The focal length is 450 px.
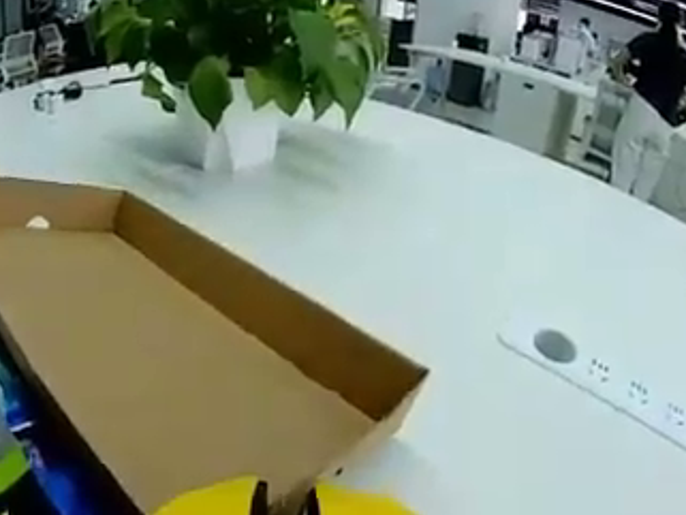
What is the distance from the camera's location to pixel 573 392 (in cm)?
29.9

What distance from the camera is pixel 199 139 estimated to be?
549mm

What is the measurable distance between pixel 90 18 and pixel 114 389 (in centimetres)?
50.6

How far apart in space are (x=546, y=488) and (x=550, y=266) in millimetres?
280

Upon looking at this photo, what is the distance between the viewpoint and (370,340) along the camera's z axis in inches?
9.77

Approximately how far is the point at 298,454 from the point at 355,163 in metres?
0.50

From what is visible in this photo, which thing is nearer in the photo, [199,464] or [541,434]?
[199,464]

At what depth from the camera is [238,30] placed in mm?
440

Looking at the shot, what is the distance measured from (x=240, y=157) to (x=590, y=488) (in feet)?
1.73

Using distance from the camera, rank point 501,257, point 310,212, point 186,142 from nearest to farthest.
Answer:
point 501,257 → point 310,212 → point 186,142

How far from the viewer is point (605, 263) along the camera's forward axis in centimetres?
48.0

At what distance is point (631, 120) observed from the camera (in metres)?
2.04

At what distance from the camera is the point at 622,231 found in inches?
22.71

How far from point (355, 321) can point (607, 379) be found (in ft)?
0.71

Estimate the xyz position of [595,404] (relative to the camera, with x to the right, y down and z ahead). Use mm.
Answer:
(193, 106, 288)

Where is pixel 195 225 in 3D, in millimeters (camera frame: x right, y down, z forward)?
(-149, -34, 440)

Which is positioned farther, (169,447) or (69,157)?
(69,157)

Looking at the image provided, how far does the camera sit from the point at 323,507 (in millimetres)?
88

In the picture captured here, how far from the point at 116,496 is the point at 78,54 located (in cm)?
312.6

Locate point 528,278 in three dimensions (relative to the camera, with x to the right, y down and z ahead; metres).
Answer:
(0.188, 0.019, 0.427)

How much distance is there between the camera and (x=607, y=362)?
33.1 cm

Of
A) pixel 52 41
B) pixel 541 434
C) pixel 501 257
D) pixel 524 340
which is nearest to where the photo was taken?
pixel 541 434
